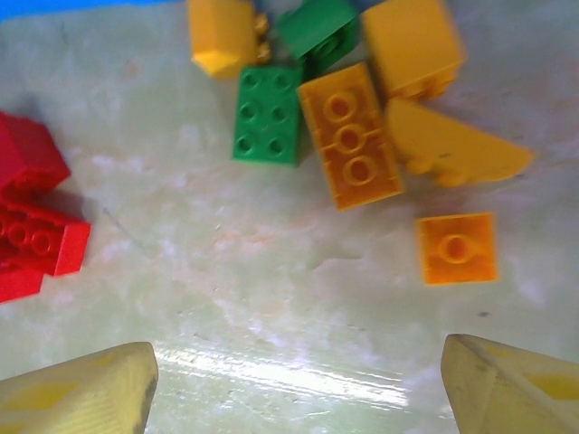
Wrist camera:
[request] For someone opposite the camera, to bring the single-stud orange brick at pixel <457, 243> closer to the green brick at pixel <268, 104>, should I say move it to your left or right?
[reply] right
[request] If a divider is placed between the single-stud orange brick at pixel <457, 243> and the green brick at pixel <268, 104>, on which side of it in the image does the single-stud orange brick at pixel <457, 243> end up, left or right?
[reply] right
